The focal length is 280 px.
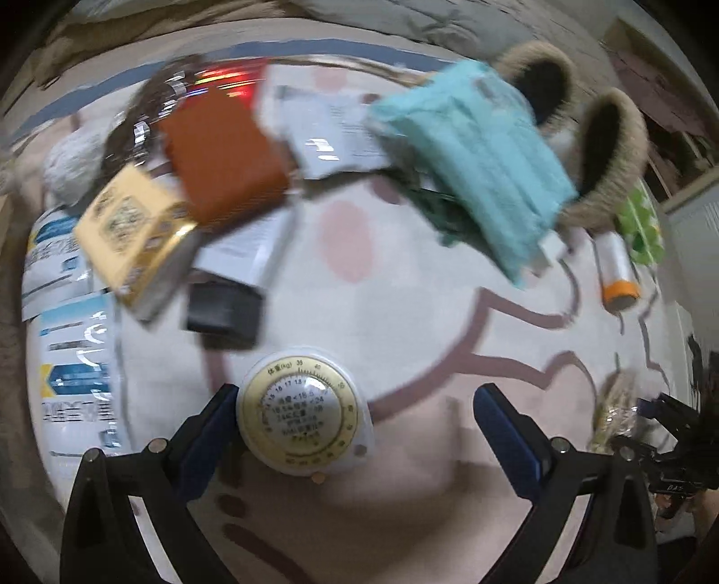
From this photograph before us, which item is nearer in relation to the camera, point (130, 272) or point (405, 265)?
point (130, 272)

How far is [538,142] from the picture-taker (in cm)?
15.1

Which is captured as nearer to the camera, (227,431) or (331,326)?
(227,431)

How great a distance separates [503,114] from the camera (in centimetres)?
14.0

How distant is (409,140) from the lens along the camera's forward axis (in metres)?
0.145

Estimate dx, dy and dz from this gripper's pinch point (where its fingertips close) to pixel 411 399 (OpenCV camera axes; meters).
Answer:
(0.029, 0.013, 0.008)

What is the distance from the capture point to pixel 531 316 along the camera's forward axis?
17.7 centimetres

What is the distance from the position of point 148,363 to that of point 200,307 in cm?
4.6

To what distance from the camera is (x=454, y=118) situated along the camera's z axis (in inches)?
5.30

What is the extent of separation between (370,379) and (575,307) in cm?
20.9

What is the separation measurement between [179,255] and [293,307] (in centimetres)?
6.5

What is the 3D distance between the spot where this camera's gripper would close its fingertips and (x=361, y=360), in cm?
1.2

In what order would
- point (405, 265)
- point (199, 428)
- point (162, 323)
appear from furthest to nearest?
point (405, 265)
point (162, 323)
point (199, 428)

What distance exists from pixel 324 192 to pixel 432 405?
14.0 cm

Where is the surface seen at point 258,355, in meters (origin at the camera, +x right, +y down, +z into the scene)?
(-0.048, 0.023, 0.128)

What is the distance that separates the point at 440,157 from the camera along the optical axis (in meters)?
0.143

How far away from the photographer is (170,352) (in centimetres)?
11.7

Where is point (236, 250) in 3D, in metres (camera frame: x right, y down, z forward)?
(-0.058, -0.028, 0.122)

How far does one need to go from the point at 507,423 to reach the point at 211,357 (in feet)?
0.432

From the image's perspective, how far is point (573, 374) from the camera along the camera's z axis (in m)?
0.175

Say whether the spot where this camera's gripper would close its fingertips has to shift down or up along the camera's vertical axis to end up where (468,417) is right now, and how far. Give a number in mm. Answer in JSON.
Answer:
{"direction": "down", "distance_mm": 28}

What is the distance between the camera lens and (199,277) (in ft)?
0.410

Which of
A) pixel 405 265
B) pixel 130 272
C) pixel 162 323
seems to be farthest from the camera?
pixel 405 265

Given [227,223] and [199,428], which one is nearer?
[199,428]

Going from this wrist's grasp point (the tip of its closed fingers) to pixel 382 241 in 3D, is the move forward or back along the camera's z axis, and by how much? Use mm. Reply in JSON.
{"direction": "forward", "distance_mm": 31}

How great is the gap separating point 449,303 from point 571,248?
0.190 m

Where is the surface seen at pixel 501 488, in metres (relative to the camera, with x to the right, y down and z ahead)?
(0.094, 0.116, 0.133)
